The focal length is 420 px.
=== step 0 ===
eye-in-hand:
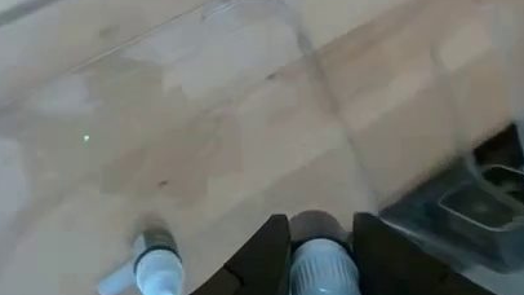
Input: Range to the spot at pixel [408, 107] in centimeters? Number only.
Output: 22.7
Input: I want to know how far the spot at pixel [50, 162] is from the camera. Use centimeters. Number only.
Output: 17.5
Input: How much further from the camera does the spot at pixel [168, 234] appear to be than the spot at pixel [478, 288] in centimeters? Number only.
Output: 13.0
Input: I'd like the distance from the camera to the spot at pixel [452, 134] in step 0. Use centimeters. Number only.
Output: 23.9
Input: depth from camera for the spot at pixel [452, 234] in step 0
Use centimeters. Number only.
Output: 20.4
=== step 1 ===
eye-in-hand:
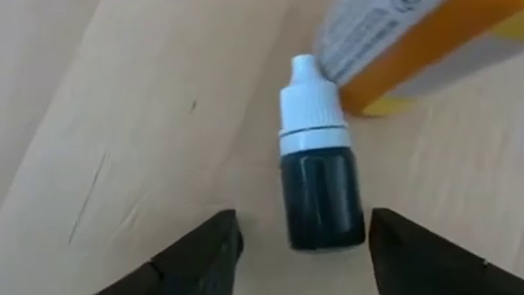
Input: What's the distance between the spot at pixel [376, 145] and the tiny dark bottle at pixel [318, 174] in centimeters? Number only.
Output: 2.7
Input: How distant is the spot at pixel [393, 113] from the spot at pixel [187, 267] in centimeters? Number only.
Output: 6.9
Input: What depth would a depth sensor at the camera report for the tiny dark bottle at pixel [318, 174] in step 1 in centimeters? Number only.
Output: 9.2
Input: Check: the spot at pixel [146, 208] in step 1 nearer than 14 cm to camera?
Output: yes
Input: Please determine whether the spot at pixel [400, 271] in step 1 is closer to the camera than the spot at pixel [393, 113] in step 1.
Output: yes
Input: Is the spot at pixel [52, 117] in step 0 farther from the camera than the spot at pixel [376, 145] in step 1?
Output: yes
